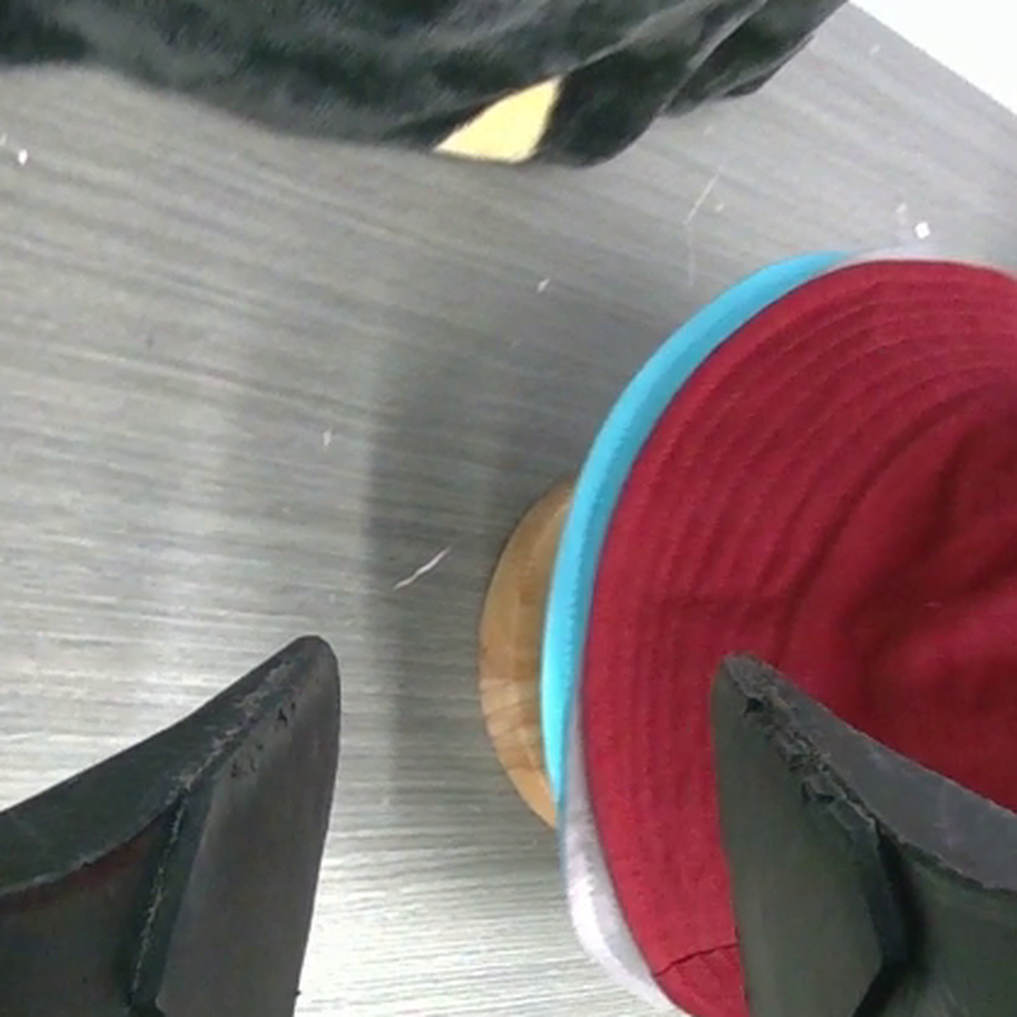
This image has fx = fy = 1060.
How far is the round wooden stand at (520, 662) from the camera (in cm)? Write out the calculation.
Physical size ≈ 9.9 cm
Edges: (514, 787), (529, 513)
Apparent size = √((529 − 514)² + (787 − 513)²) = 274 px
Depth = focal length × physical size / apparent size = 1060 × 9.9 / 274 = 38.3 cm
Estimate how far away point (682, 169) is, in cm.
45.7
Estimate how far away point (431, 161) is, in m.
0.383
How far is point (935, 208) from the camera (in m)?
0.567
